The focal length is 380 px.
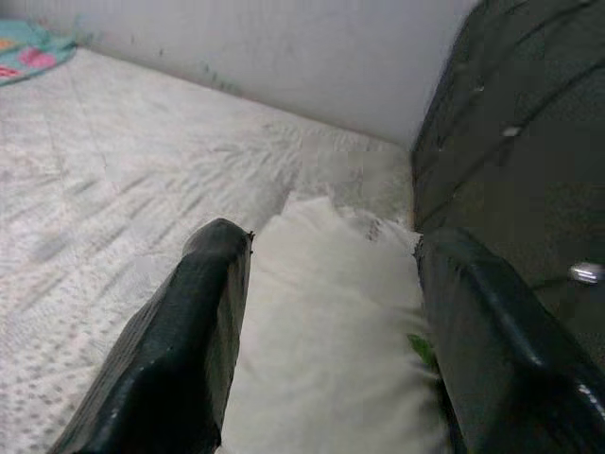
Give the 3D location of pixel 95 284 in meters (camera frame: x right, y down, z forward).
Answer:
(-0.332, 0.098, 0.616)

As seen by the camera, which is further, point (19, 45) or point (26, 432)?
point (19, 45)

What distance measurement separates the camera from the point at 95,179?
84.0 centimetres

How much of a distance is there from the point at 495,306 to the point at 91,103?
130.4 cm

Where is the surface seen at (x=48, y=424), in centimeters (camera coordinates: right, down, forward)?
(-29.2, 23.1, 44.6)

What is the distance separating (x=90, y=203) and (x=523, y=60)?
810 mm

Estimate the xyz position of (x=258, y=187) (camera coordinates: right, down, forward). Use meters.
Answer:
(-0.111, -0.086, 0.963)

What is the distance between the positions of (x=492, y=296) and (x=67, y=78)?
1.492 metres

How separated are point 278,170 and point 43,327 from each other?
26.04 inches

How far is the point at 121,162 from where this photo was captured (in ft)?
2.999

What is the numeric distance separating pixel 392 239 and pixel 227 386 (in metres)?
0.586

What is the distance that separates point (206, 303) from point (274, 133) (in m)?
1.214

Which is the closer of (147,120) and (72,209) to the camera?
(72,209)

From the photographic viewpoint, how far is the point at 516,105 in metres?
0.558

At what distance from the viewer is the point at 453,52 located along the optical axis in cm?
117.3

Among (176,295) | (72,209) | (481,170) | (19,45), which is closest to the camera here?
(176,295)

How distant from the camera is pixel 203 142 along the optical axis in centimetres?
109.0

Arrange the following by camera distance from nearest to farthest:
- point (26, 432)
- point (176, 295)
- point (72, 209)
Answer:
point (176, 295) < point (26, 432) < point (72, 209)

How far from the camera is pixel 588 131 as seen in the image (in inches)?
14.83

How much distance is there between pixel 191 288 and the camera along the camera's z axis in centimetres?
6.7

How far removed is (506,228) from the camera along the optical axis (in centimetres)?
46.8

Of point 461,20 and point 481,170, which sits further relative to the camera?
point 461,20

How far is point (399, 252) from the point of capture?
2.040 ft
